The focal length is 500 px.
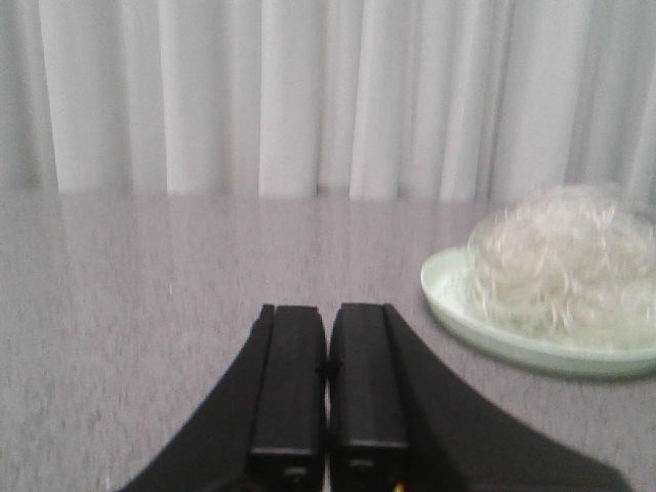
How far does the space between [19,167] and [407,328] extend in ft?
2.565

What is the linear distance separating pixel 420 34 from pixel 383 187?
0.213m

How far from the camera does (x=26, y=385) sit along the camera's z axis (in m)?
0.284

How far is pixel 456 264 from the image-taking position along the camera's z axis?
0.443 m

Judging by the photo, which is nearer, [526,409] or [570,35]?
[526,409]

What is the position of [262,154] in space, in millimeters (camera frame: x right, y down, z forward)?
(-92, -96, 698)

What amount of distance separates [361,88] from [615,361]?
48.3 cm

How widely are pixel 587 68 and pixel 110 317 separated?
25.71 inches

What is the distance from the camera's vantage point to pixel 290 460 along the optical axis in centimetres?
7.1

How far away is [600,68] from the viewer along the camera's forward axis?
2.265 ft

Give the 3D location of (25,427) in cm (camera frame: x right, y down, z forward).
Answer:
(-15.1, 10.1, 25.1)

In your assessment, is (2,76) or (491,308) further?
(2,76)

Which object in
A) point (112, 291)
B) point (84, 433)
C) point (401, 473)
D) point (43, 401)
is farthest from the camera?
point (112, 291)

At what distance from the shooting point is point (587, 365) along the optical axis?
0.297 metres

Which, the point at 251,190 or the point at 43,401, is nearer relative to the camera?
the point at 43,401

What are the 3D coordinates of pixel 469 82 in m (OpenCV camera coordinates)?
(0.188, -0.187, 0.672)

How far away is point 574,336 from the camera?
33.9 centimetres

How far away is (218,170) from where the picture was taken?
73.9 cm

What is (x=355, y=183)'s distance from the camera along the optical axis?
28.17 inches

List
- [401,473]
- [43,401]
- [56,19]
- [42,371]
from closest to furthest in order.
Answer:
[401,473] < [43,401] < [42,371] < [56,19]

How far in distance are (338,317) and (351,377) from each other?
0.075ft

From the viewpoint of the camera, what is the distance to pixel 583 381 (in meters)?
0.300

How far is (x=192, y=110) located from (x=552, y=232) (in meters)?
0.517
